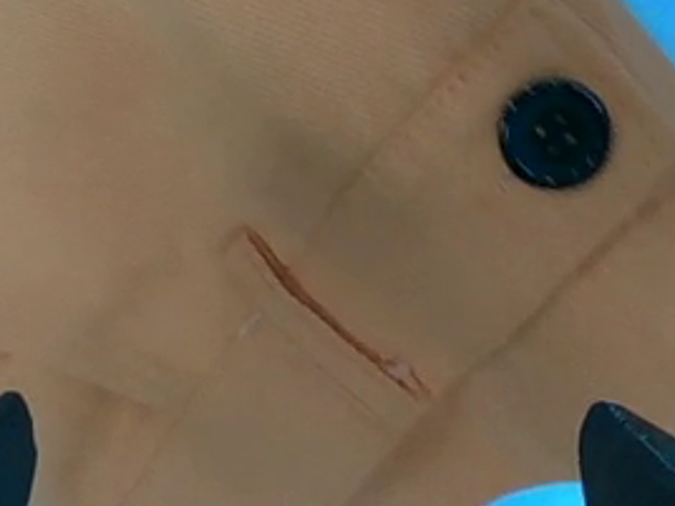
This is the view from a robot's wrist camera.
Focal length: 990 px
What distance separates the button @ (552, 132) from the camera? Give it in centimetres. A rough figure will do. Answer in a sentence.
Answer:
Measured from the camera, the button @ (552, 132) is 18 cm away.
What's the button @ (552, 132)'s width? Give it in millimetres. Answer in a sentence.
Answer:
The real width of the button @ (552, 132) is roughly 20 mm.
